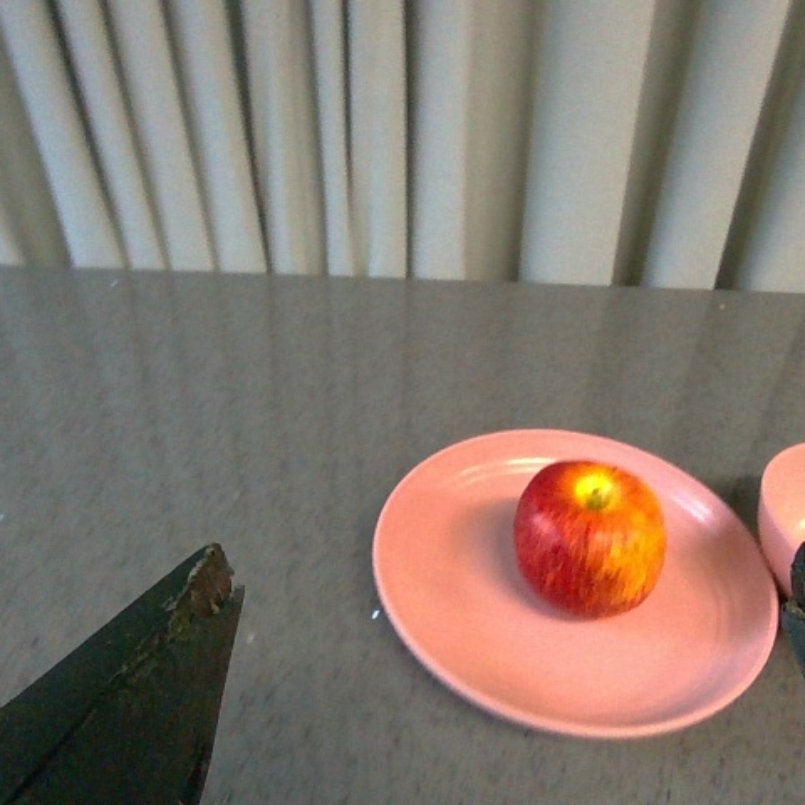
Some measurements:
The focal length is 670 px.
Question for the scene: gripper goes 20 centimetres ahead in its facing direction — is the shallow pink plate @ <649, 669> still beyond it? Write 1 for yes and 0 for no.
0
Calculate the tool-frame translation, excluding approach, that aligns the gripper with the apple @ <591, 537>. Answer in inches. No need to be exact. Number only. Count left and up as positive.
[-2, -5]
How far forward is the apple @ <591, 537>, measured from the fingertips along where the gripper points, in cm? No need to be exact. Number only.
14
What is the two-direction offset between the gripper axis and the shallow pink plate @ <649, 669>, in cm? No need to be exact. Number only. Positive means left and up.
[-9, -18]
